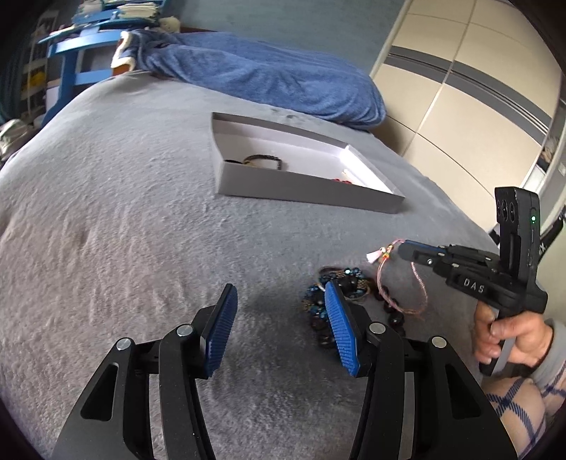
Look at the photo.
Of the point at (376, 329) and the point at (162, 387), the one sitting further away is the point at (376, 329).
Of the point at (327, 291) and the point at (375, 202), the one sitting further away is the point at (375, 202).
Of the point at (420, 312) and the point at (197, 271), the one sitting further away is the point at (420, 312).
Along the camera's viewing axis, the point at (281, 270) is 166 mm out.
Measured point to point, the point at (375, 202) and the point at (420, 312) are 171 mm apart.
Between the point at (376, 329) and the point at (162, 387), the distance is 78 mm.
The distance of the point at (197, 271) from the point at (281, 270) is about 63 mm.
